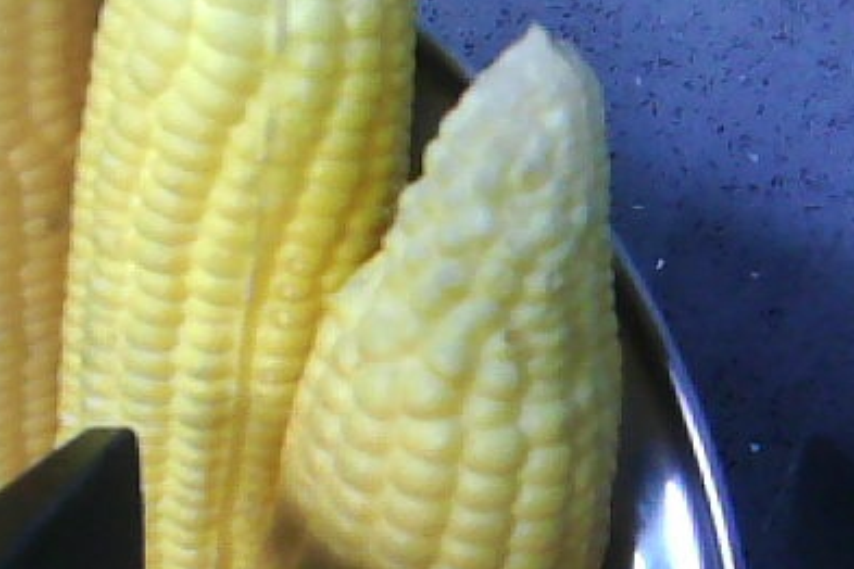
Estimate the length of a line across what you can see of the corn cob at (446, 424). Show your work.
Physical size ≈ 3.9 cm
Opposite edges: (297, 396), (611, 456)
Size in the image = √((611 − 297)² + (456 − 396)²) = 320 px
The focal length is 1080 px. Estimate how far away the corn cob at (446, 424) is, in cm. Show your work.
Depth = focal length × physical size ÷ size in the image = 1080 × 3.9 ÷ 320 = 13.2 cm
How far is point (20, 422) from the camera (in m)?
0.166
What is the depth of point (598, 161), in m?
0.119
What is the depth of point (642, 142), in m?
0.304
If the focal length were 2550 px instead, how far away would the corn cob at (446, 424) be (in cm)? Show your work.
Depth = focal length × physical size ÷ size in the image = 2550 × 3.9 ÷ 320 = 31.1 cm
